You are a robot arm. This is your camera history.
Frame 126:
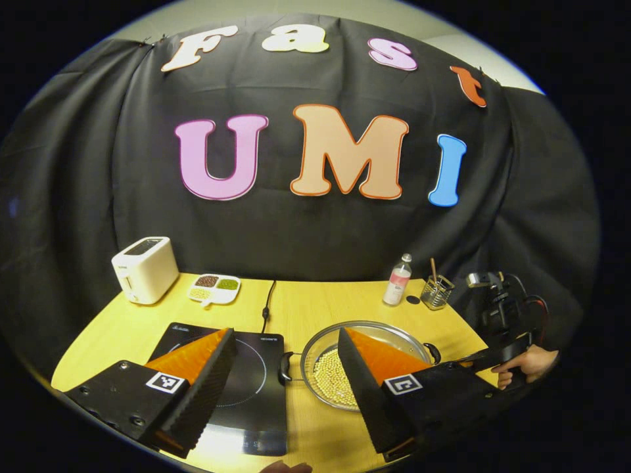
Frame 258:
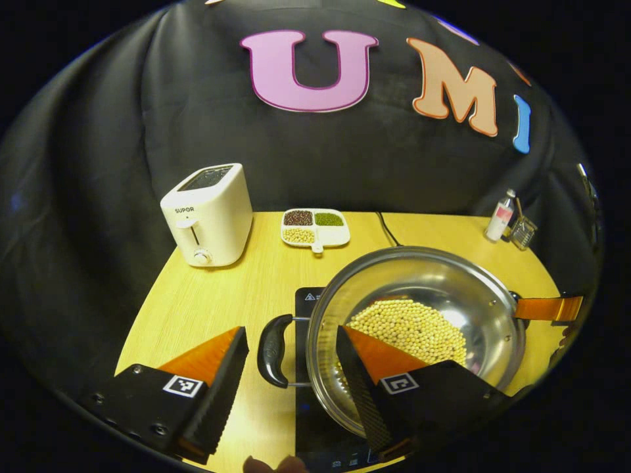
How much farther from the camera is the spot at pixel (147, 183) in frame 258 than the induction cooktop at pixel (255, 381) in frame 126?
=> 134 mm
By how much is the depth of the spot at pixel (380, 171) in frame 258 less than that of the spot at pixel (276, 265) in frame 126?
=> 186 mm
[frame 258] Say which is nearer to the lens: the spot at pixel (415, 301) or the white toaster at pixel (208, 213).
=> The spot at pixel (415, 301)
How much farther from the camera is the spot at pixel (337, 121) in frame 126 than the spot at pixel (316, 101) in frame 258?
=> 136 mm
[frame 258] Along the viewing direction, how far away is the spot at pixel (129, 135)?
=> 297 mm
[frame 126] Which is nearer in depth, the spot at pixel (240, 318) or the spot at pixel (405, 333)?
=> The spot at pixel (405, 333)
